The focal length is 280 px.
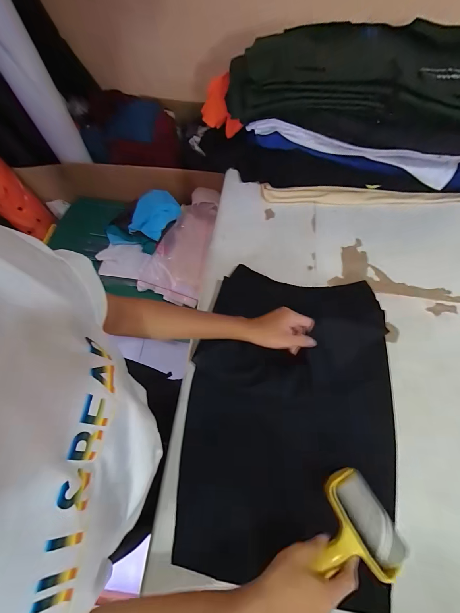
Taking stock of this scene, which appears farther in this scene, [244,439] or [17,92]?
[17,92]

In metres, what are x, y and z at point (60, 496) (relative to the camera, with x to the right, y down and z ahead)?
(-0.120, 0.135, 0.201)

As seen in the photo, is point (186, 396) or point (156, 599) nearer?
point (156, 599)

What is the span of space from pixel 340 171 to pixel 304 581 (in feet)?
2.380

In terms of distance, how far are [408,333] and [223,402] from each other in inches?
14.75

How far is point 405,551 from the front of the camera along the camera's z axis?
1.162 ft

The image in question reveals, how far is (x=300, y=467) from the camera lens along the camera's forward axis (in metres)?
0.528

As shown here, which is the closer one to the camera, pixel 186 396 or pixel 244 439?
pixel 186 396

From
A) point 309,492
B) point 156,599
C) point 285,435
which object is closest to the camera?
point 156,599

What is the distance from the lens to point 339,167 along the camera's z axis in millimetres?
653

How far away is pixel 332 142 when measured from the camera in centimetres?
62.0

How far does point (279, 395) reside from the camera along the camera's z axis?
0.451 meters

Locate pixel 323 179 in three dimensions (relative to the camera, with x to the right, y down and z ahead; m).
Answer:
(0.223, -0.302, 0.672)

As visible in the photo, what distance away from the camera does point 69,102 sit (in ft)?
4.049

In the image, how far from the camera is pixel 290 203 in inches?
26.20

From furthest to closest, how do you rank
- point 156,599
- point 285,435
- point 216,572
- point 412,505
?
1. point 285,435
2. point 412,505
3. point 216,572
4. point 156,599

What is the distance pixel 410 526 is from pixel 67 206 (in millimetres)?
1440

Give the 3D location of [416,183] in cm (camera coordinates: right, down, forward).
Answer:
(43.7, -28.9, 66.1)

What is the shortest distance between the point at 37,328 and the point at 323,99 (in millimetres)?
626

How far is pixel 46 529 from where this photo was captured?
189 mm

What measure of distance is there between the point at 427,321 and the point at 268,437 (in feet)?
1.258

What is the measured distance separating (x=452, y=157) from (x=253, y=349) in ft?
2.011

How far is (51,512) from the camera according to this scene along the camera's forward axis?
7.62 inches
